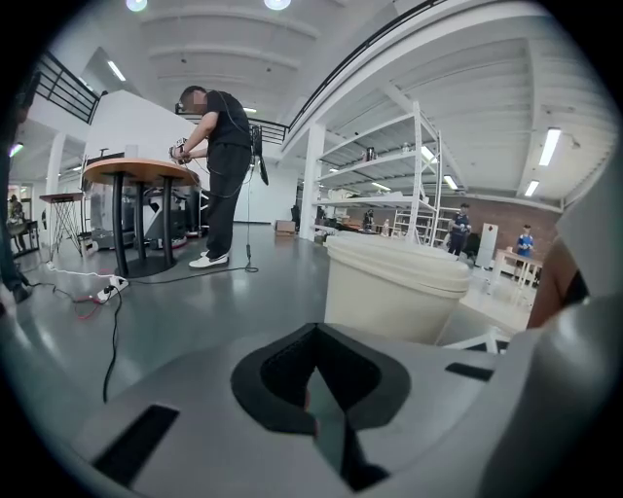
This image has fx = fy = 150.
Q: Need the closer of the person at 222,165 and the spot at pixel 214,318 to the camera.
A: the spot at pixel 214,318
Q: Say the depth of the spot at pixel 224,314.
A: 57.3 cm
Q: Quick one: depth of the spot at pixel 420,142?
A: 93.3 cm
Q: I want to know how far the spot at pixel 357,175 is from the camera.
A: 194.9 cm
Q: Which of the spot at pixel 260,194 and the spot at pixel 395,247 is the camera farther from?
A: the spot at pixel 260,194
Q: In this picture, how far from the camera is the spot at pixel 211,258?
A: 101.8 cm
